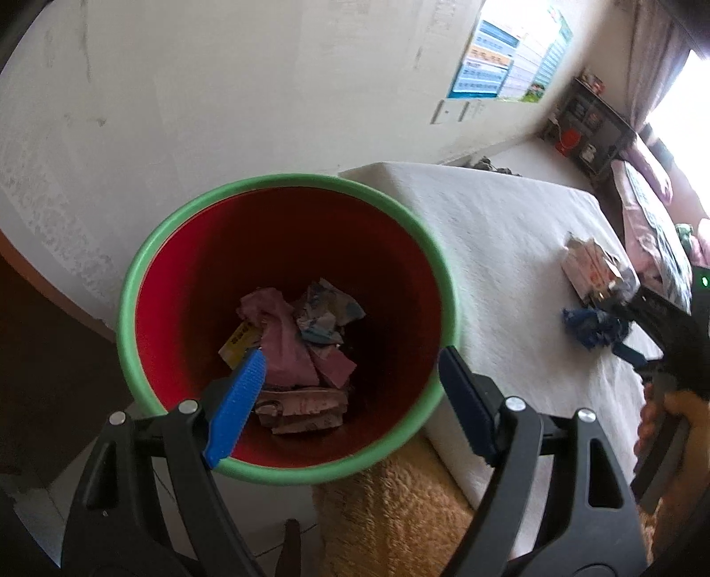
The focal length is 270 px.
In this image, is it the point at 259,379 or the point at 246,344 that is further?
the point at 246,344

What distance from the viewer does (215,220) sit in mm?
223

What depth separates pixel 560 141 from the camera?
1695mm

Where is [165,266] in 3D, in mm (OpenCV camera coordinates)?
(-155, -11, 188)

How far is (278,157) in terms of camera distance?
0.464 meters

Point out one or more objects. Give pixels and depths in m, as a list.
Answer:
- red bin (284, 473): 0.120 m

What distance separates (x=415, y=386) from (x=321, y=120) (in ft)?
1.571

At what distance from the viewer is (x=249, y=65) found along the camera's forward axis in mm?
274

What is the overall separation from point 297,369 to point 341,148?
0.485 m

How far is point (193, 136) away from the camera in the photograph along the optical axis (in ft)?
1.016

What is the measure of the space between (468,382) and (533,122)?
84.71 inches

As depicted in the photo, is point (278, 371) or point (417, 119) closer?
point (278, 371)

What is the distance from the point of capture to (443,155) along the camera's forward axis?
926 millimetres

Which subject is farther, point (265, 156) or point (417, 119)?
point (417, 119)

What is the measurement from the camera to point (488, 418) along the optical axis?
67mm

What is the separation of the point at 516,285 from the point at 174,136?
1.553 ft

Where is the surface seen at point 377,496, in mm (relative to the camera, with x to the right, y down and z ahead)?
(19, 158, 151)

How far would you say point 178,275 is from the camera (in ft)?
0.693
